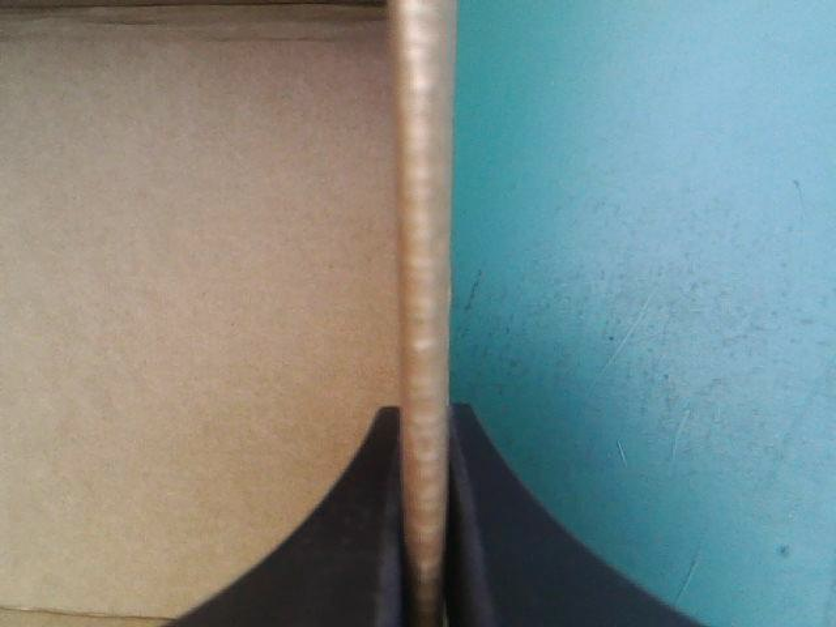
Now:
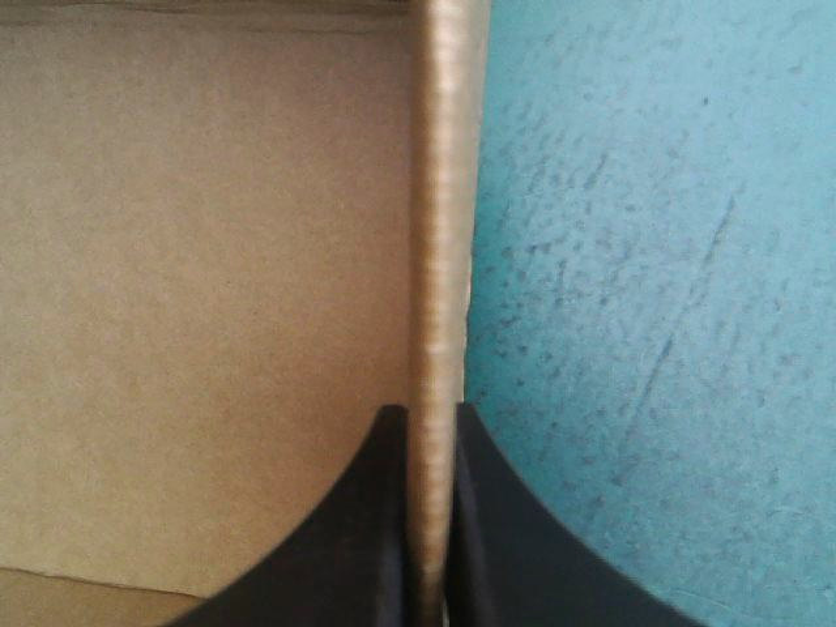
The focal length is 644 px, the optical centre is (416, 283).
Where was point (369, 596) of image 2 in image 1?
on the gripper
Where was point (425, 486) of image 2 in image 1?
moved
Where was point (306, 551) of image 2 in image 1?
on the gripper
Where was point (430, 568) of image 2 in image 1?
moved
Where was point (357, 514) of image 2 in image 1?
on the gripper
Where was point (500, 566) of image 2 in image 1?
on the gripper
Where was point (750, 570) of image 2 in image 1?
hidden
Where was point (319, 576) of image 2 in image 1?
on the gripper
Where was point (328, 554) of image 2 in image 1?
on the gripper
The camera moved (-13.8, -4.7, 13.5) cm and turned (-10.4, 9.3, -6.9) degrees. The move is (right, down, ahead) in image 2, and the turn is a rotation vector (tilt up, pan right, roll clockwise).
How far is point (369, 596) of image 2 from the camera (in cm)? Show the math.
Same point in image 1: it moves with the camera, so can't triangulate
Depth by eye ≈ 6.4 cm
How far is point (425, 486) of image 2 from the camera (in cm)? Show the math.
Same point in image 1: it moved, so can't triangulate
Depth by eye ≈ 8.6 cm
